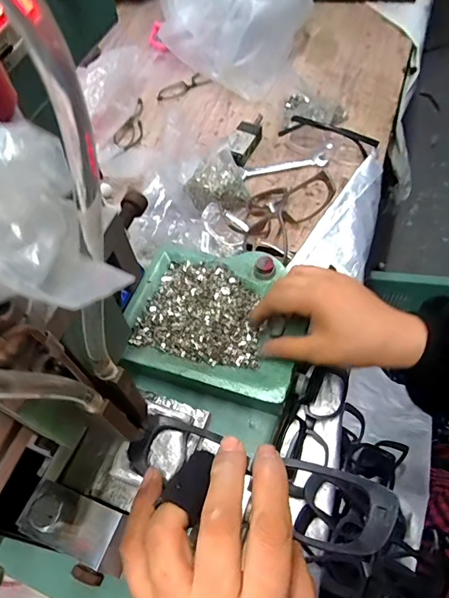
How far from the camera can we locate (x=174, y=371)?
0.405m

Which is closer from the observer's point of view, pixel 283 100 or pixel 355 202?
pixel 355 202

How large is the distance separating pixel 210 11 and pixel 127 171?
0.604m

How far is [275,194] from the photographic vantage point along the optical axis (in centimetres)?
67.8

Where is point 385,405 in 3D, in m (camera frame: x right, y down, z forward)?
(0.286, 0.193, 0.731)

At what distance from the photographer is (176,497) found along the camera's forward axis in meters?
0.194

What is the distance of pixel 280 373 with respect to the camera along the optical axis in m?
0.396

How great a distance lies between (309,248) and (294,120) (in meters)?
0.378

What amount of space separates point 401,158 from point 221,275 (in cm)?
169.2

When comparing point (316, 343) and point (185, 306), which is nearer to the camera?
point (316, 343)

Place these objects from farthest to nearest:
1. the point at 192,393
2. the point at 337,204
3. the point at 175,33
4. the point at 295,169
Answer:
the point at 175,33
the point at 295,169
the point at 337,204
the point at 192,393

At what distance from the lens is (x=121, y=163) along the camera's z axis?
735 mm

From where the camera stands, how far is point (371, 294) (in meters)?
0.381

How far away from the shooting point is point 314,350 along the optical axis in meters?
0.365

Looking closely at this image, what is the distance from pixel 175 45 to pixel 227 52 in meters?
0.159

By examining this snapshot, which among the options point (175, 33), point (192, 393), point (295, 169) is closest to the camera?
point (192, 393)

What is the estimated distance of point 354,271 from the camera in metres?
0.548

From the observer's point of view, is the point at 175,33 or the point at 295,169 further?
the point at 175,33

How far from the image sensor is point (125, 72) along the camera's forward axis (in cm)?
93.6

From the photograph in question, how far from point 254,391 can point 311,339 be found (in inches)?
2.89

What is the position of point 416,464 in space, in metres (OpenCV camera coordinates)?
(0.263, 0.228, 0.553)

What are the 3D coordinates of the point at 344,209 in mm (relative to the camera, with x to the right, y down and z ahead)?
(168, -121, 609)

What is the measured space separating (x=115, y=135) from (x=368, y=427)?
716mm
